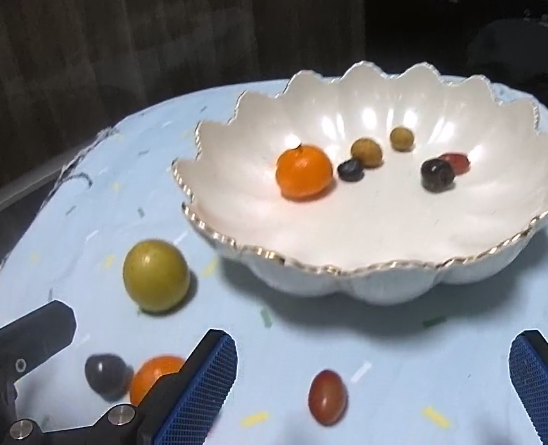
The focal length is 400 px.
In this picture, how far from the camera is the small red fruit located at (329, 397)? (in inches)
7.2 in
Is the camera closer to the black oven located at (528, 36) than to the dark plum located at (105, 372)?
no
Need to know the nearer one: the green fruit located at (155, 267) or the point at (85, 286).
the green fruit located at (155, 267)
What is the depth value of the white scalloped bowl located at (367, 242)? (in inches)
10.6 in
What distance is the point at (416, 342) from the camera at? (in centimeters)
20.9 cm
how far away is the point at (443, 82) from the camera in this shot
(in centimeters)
34.2 cm
